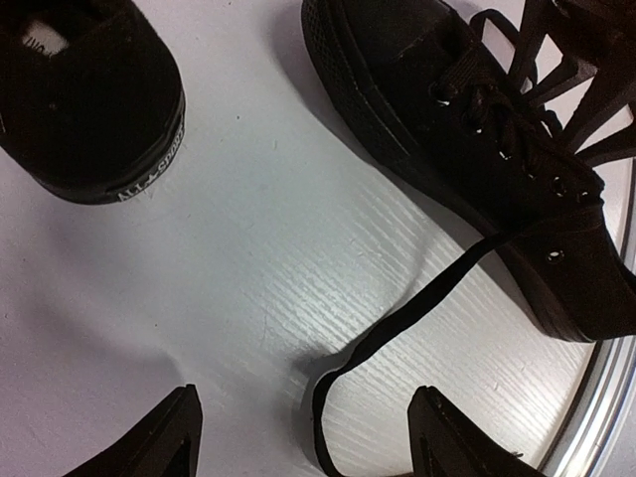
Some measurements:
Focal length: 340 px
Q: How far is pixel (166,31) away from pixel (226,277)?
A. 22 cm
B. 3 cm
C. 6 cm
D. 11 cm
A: D
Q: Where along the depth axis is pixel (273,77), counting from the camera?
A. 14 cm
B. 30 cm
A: A
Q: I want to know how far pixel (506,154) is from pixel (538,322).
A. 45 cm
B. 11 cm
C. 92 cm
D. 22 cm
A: B
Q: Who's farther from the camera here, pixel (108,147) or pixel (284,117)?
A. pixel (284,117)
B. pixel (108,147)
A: A
